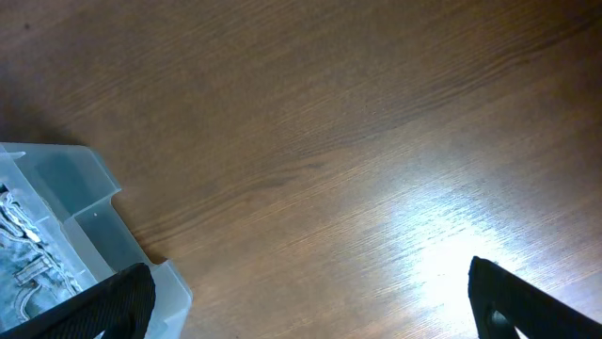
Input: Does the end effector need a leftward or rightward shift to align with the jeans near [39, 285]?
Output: For the jeans near [39, 285], it's left.
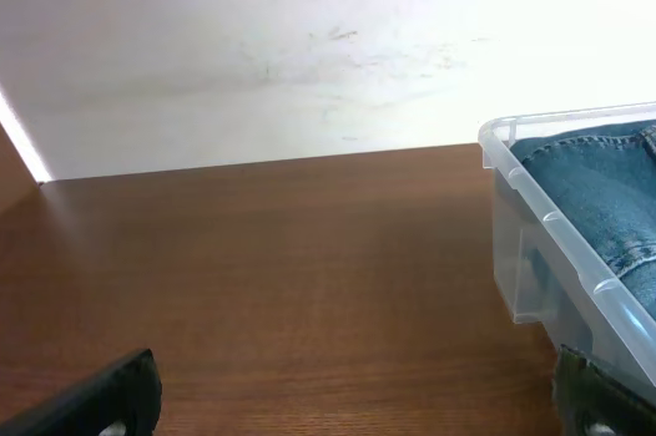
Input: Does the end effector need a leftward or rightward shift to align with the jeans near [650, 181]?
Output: For the jeans near [650, 181], it's right.
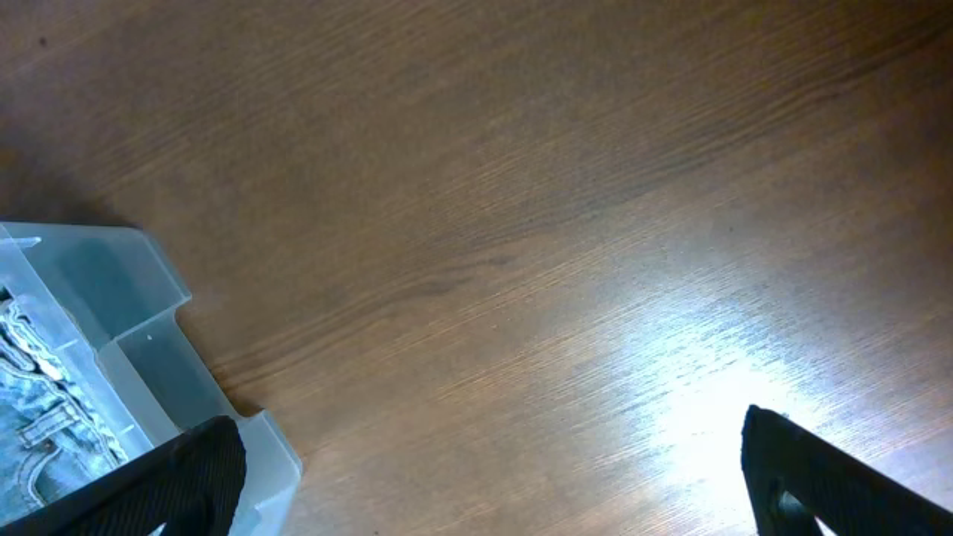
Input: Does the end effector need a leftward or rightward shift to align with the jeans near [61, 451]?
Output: For the jeans near [61, 451], it's left.
